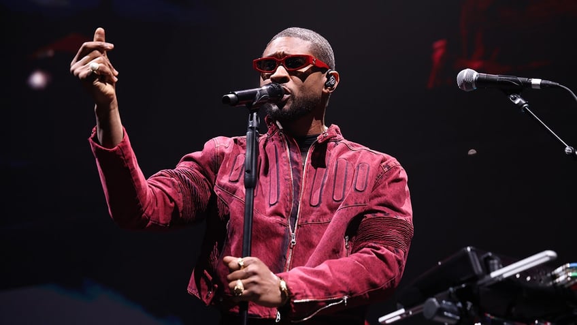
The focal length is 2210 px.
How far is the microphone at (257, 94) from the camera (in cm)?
490.9
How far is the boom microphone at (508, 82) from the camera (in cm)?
525.2
